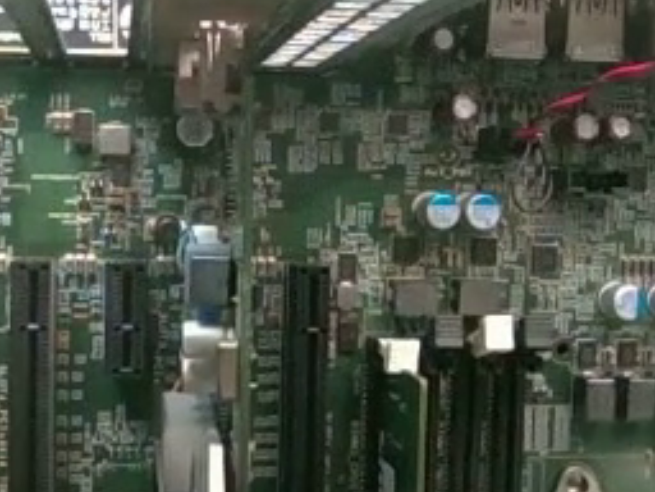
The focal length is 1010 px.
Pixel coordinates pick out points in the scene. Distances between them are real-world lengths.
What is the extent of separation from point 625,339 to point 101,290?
125 mm

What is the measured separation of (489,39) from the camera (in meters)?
0.224

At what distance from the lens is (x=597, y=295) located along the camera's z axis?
24.7 cm

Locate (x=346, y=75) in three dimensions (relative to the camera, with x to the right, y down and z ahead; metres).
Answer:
(0.004, -0.039, 0.232)

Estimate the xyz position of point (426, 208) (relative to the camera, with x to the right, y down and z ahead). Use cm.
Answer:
(2.2, -0.9, 23.6)

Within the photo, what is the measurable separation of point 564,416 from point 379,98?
0.286 ft

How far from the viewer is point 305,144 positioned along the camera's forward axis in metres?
0.231

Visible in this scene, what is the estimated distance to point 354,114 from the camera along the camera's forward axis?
9.18 inches

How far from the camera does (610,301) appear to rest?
24.6 cm

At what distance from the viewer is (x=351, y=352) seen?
235 millimetres

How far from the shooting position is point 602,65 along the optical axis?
235mm

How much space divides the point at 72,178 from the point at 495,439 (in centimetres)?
11.5

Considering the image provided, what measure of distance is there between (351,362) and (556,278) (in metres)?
0.053

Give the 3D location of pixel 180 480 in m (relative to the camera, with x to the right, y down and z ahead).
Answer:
(-0.024, 0.038, 0.161)

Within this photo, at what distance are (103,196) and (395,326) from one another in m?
0.074

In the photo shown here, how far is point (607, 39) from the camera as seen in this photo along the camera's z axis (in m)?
0.228

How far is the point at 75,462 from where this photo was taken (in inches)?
8.83

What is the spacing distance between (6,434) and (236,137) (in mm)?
85
